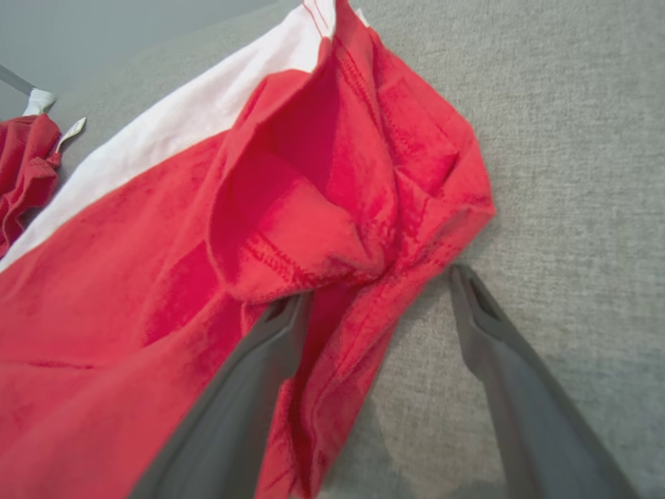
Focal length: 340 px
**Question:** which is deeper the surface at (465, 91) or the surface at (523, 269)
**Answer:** The surface at (465, 91)

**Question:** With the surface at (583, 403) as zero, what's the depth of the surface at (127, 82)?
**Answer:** 20.9 cm

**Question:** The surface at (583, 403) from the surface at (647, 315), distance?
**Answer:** 2.8 cm

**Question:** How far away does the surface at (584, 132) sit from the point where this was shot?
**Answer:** 10.2 cm

